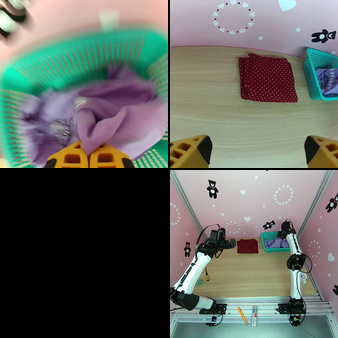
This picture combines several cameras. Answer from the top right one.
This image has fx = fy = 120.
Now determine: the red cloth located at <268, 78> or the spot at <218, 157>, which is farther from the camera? The red cloth located at <268, 78> is the more distant one.
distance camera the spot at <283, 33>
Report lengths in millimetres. About 463 millimetres.
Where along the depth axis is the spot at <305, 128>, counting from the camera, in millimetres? Estimated at 433 millimetres.
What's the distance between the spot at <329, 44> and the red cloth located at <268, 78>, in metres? Around 0.409 metres, point to point.
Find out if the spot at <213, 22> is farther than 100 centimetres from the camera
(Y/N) N
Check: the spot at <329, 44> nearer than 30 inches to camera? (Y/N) Y
